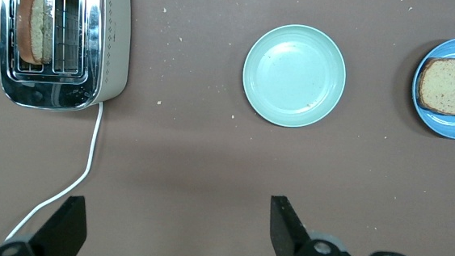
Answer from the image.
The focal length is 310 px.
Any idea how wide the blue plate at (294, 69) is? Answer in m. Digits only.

0.197

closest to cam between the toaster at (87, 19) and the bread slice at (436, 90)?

toaster

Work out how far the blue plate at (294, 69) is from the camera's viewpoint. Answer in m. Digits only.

0.614

